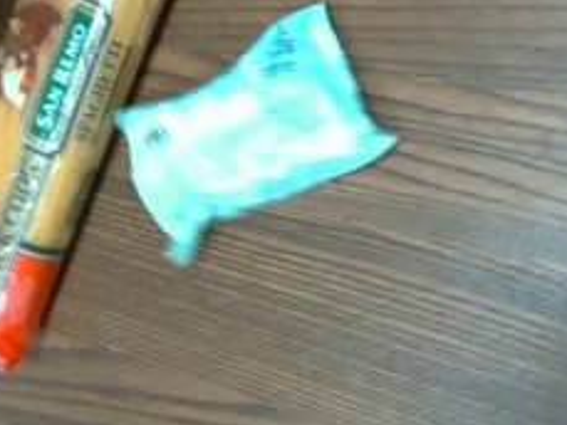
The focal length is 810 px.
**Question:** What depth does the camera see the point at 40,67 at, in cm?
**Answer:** Roughly 41.1cm

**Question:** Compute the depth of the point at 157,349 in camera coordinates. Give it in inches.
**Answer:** Roughly 16.5in

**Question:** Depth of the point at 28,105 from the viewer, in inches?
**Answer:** Roughly 16.3in

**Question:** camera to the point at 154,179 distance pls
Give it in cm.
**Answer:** Roughly 39.8cm

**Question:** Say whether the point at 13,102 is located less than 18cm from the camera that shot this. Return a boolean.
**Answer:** False

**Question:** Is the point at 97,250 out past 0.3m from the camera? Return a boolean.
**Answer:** True

